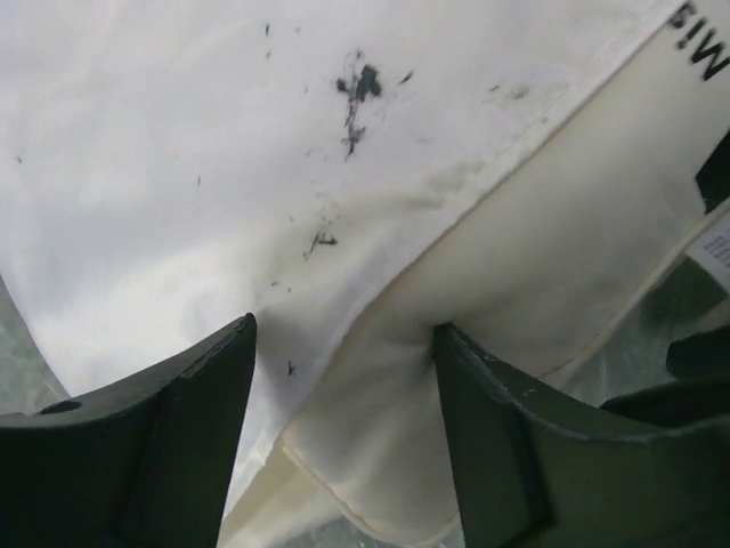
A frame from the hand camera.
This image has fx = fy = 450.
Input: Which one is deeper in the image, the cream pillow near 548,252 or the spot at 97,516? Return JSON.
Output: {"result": "cream pillow near 548,252"}
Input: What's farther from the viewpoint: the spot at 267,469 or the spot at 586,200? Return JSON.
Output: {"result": "spot at 267,469"}
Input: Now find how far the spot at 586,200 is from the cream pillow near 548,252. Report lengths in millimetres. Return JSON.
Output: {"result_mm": 18}
